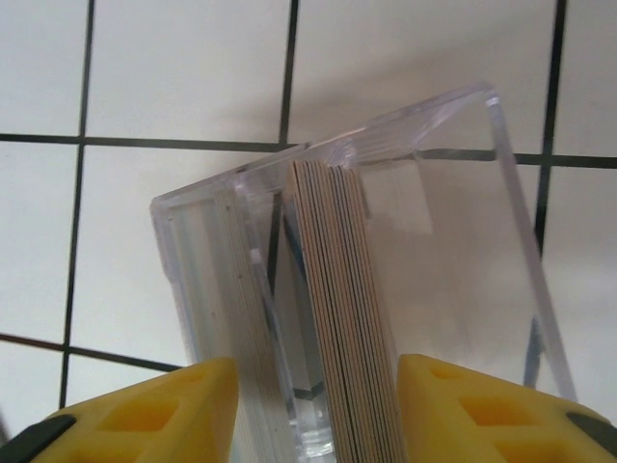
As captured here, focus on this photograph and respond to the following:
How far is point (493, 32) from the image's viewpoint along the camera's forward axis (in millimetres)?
140

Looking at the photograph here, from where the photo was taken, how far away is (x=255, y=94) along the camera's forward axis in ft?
0.527

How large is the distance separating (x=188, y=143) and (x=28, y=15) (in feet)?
0.357

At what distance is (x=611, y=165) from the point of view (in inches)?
5.21

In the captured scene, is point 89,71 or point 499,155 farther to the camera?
point 89,71

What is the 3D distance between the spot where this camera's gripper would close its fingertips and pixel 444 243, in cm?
7.8

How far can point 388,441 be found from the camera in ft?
0.290

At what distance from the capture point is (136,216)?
0.173 m

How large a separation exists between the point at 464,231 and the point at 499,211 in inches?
0.56

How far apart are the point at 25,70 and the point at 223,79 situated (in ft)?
0.347

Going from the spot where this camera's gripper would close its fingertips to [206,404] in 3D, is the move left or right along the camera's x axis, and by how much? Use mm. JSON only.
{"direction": "left", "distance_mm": 21}

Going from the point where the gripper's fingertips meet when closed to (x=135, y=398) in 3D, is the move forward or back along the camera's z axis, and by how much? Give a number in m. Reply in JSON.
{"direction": "back", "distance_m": 0.022}

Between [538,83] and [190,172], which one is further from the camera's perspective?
[190,172]

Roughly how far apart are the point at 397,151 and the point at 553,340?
0.090 metres

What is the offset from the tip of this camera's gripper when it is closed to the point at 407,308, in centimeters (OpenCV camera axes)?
(3.6, -0.6, 5.4)

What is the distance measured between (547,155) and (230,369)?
13.0 centimetres

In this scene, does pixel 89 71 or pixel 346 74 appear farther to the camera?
pixel 89 71

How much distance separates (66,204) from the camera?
0.595 feet

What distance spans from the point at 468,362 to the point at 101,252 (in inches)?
6.52

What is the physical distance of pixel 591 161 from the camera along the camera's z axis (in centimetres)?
13.4

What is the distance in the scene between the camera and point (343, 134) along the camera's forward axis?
0.149m

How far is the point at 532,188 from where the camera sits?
138 millimetres

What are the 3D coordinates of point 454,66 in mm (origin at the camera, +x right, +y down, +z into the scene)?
(56, -64, 143)

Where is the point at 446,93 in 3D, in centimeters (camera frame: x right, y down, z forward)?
(5.2, -5.3, 14.1)

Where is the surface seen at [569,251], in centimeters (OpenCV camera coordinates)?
(9.4, 0.6, 13.5)
